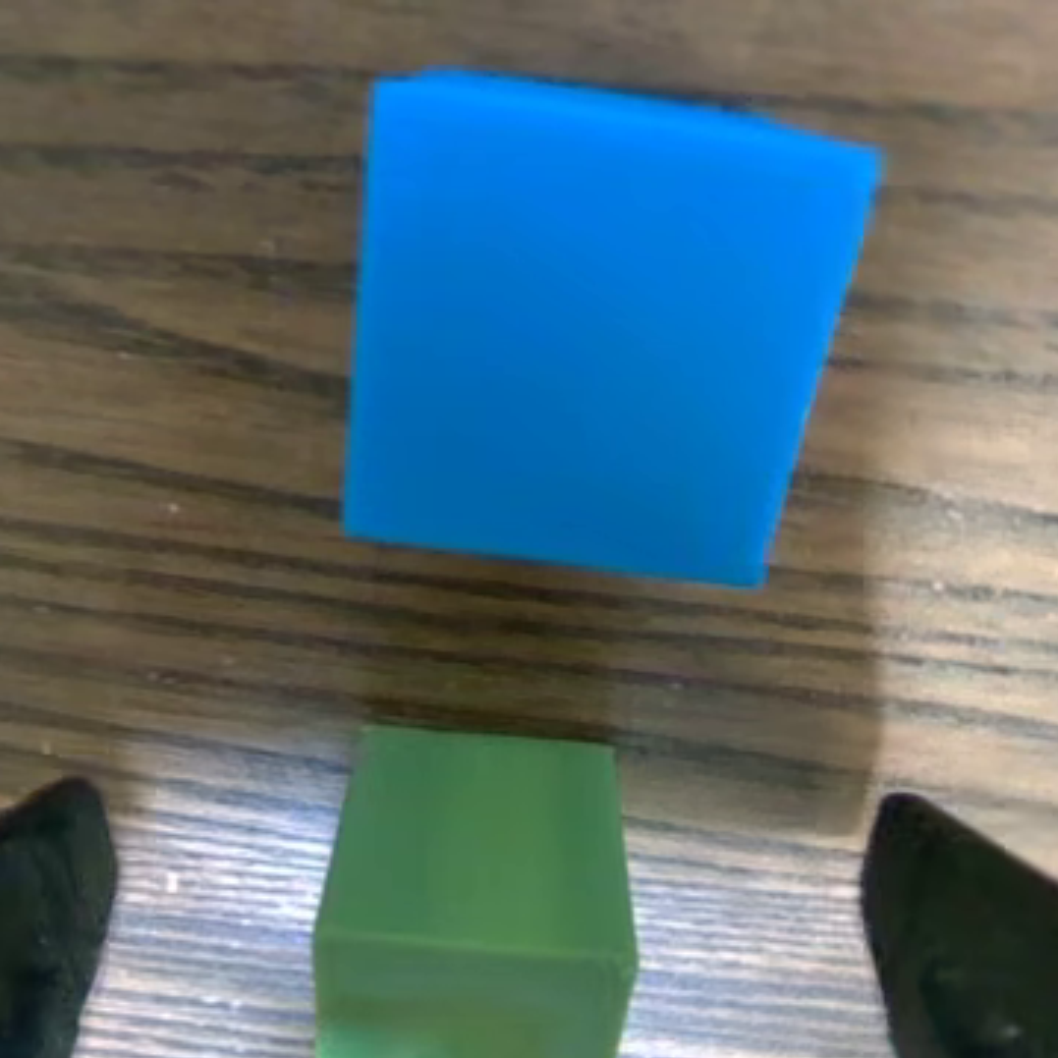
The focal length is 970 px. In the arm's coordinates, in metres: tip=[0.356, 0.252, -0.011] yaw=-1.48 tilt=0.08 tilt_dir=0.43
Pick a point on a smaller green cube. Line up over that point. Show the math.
Smaller green cube: pixel (478, 882)
Spot straight below the gripper: (485, 836)
Offset right in the image ≈ 0.000 m
Offset up in the image ≈ 0.009 m (measured in the arm's xy plane; from this camera angle, the point appears below the landing spot)
Image right, in the arm's axes = (cos(yaw), sin(yaw)) = (cos(-1.48), sin(-1.48)) = (0.091, -0.996)
Image up, in the arm's axes = (-sin(yaw), cos(yaw)) = (0.996, 0.091)
Move = offset right × image right + offset up × image up = 0.000 × (0.091, -0.996) + 0.009 × (0.996, 0.091) = (0.009, 0.001) m
New position = tip + move = (0.356, 0.252) + (0.009, 0.001) = (0.365, 0.253) m
Length of the move = √(0.009² + 0.001²) = 0.009 m
Already lined up (within 0.02 m)? 0.009 < 0.02, so yes
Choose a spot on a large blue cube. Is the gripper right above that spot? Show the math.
Large blue cube: pixel (608, 325)
Spot straight below the gripper: (485, 836)
Offset right in the image ≈ 0.007 m
Offset up in the image ≈ 0.058 m
Image right, in the arm's axes = (cos(yaw), sin(yaw)) = (cos(-1.48), sin(-1.48)) = (0.091, -0.996)
Image up, in the arm's axes = (-sin(yaw), cos(yaw)) = (0.996, 0.091)
Move = offset right × image right + offset up × image up = 0.007 × (0.091, -0.996) + 0.058 × (0.996, 0.091) = (0.058, -0.002) m
New position = tip + move = (0.356, 0.252) + (0.058, -0.002) = (0.414, 0.250) m
Length of the move = √(0.058² + (-0.002)²) = 0.058 m
Lined up (within 0.02 m)? 0.058 ≥ 0.02, so no
